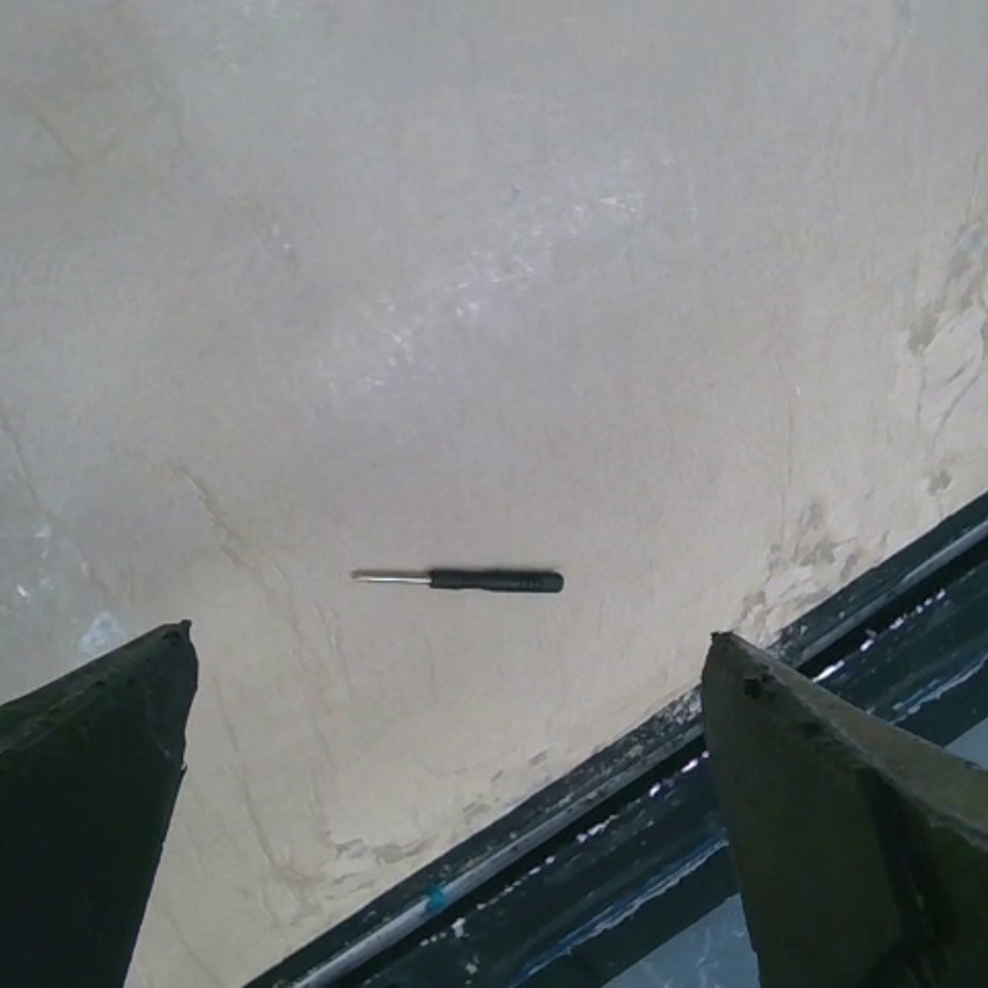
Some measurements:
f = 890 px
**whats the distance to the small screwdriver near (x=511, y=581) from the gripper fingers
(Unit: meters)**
0.182

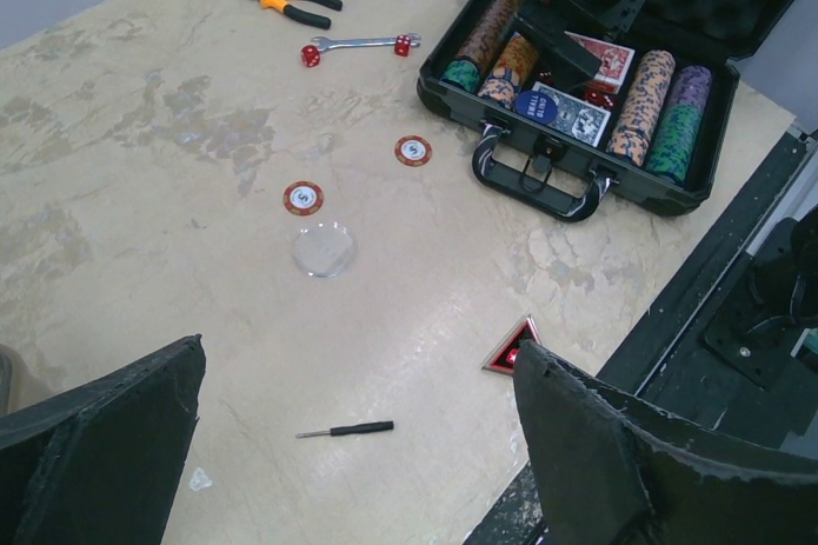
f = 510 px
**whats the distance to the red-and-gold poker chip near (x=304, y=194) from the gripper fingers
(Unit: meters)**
0.386

